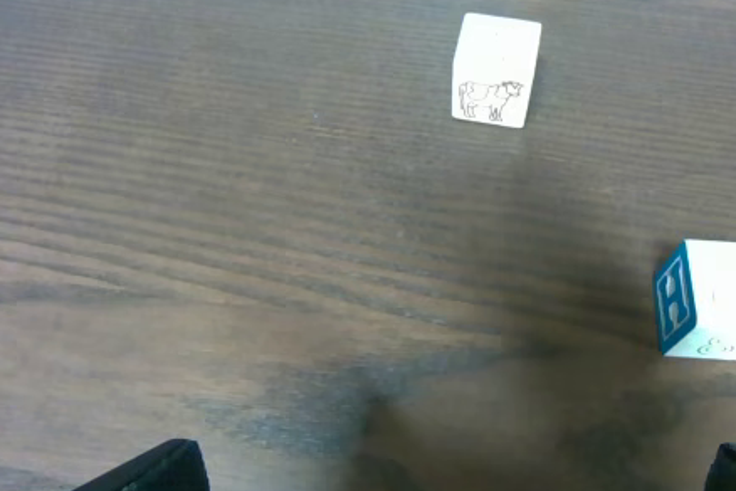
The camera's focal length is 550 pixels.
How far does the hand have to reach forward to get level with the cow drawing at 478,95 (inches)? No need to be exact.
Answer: 6 in.
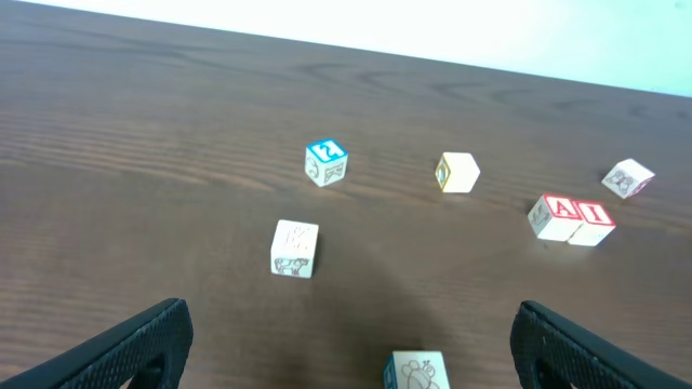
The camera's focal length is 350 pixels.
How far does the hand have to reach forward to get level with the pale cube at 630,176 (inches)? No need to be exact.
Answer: 11 in.
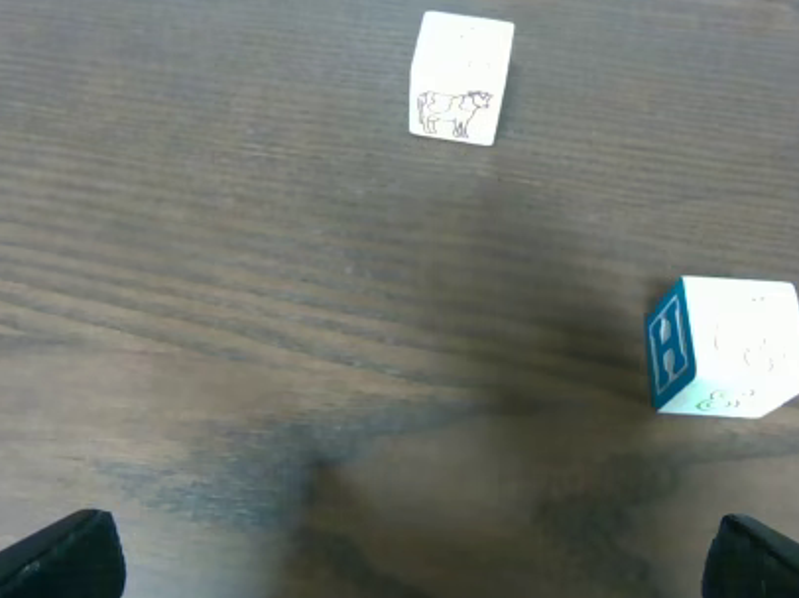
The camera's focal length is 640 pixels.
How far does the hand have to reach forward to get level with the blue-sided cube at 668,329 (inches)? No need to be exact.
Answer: 4 in.
